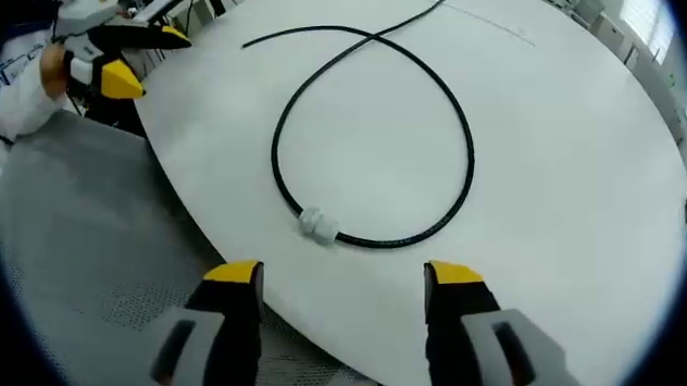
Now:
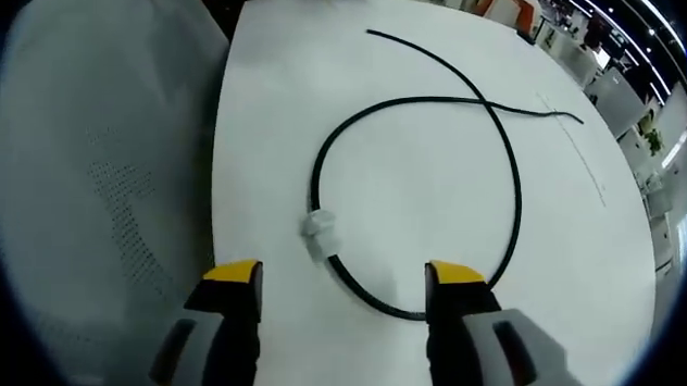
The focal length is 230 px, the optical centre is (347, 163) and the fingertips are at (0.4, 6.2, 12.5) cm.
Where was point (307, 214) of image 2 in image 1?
[297, 220]
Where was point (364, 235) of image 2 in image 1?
[348, 204]
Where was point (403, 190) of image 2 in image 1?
[354, 151]
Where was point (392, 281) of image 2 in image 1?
[393, 221]
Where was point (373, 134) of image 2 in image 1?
[305, 122]
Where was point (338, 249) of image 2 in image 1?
[337, 227]
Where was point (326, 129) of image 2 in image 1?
[266, 146]
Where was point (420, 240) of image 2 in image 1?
[394, 182]
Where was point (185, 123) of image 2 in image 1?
[162, 227]
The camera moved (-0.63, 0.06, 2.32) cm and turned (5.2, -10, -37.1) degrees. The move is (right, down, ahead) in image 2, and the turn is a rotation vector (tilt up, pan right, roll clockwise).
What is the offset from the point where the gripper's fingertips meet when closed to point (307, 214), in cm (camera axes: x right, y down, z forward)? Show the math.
Same point in image 1: (297, 220)
Lens distortion: small
Corrected for the turn = (297, 220) rotated by (-5.2, 10, 37.1) degrees = (305, 210)
Parallax in y = 210 - 214 = -4 px, too small to triangulate
Depth by eye ≈ 16.5 cm
Right of the camera ≈ -3.0 cm
Down from the camera ≈ 3.8 cm
From the fingertips = (right, down, depth) - fingertips = (-3.0, 3.8, 16.5) - (0.4, 6.2, 12.5) = (-3.4, -2.4, 4.0) cm
Would the fingertips close on that exact spot? no
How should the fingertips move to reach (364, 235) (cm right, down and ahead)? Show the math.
Same point in image 1: (348, 204)
Lens distortion: small
Corrected for the turn = (348, 204) rotated by (-5.2, 10, 37.1) degrees = (354, 230)
Parallax in x = 354 - 364 = -10 px
Pixels from centre = 354 - 347 = 7 px
Depth = (focal length · move right - pixels from centre · move ahead) / parallax = (230 · (-0.63) - 7 · 2.32) / (-10) = (-144.9 - 16.24) / (-10) = -161.14 / (-10) = 16.1 cm
Right of the camera ≈ 1.2 cm
Down from the camera ≈ 5.3 cm
From the fingertips = (right, down, depth) - fingertips = (1.2, 5.3, 16.1) - (0.4, 6.2, 12.5) = (0.8, -0.9, 3.6) cm
Would the fingertips close on that exact spot? no
